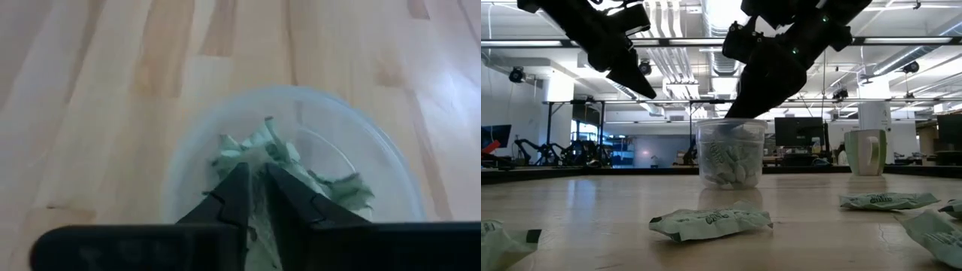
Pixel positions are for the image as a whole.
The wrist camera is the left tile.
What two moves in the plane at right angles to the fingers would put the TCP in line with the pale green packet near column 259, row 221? Left: 0.2 cm and down: 1.5 cm
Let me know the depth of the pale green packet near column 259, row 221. Approximately 10.4 cm
